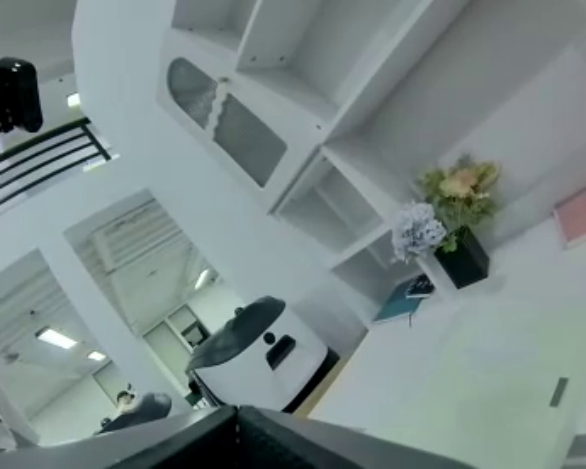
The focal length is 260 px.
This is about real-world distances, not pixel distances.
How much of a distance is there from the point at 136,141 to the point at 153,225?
1254 mm

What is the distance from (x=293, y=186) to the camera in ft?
2.377

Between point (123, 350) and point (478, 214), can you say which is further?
point (123, 350)

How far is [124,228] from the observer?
2.291 m

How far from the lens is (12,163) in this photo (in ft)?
5.114

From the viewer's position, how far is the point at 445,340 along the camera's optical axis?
19.13 inches

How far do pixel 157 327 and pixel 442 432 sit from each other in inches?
167.60

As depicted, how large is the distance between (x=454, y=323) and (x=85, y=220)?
214.3 centimetres

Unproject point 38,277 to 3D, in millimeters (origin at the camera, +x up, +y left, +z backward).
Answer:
(-308, 2349, -1664)

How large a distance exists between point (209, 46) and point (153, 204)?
214.6 cm

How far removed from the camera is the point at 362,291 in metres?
0.816

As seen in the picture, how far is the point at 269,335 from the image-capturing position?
0.989 meters

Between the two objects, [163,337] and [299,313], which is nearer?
[299,313]

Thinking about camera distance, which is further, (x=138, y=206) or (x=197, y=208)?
(x=138, y=206)

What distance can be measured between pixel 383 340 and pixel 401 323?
0.069 metres

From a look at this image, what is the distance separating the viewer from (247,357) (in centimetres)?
91.1

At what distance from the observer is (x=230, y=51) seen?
0.696 metres

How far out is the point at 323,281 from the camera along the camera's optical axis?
122.1cm

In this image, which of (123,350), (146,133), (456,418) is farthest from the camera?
(146,133)

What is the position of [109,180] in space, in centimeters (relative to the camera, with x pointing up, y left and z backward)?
(48.7, 143.7, -175.7)

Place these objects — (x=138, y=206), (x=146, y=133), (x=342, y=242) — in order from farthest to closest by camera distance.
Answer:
(x=138, y=206) → (x=146, y=133) → (x=342, y=242)

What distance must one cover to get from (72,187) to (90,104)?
2.911ft

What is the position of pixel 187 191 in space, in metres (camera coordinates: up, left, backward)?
(0.297, 0.667, -1.583)
